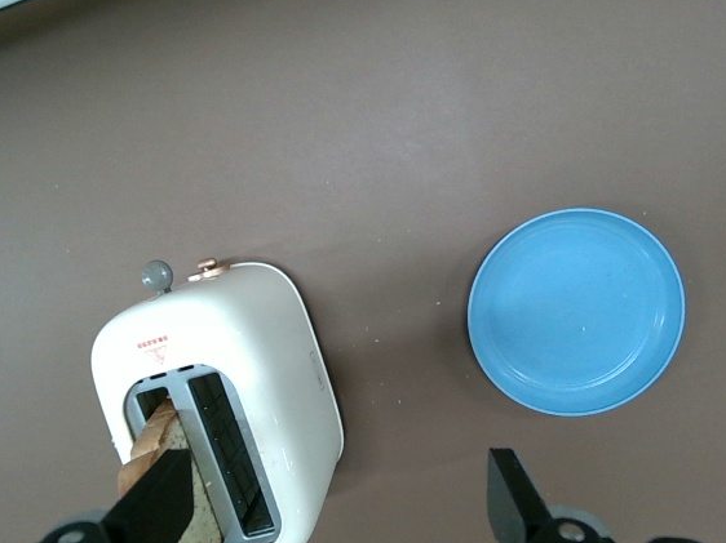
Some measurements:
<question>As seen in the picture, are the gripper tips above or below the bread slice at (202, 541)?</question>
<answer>above</answer>
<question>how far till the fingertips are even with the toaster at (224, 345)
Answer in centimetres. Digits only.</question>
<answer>18.4</answer>
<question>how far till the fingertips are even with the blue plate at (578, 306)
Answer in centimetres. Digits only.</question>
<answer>31.9</answer>
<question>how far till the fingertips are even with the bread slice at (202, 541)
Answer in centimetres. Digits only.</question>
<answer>16.8</answer>
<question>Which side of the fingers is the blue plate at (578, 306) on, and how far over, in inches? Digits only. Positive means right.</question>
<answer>8.2</answer>
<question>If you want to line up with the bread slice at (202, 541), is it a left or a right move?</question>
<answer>left</answer>
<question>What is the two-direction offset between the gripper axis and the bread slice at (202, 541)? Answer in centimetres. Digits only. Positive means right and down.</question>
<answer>(-10.9, 14.2)</answer>
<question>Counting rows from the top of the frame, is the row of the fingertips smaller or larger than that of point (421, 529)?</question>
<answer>smaller</answer>
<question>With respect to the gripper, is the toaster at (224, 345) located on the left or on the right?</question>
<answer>left</answer>
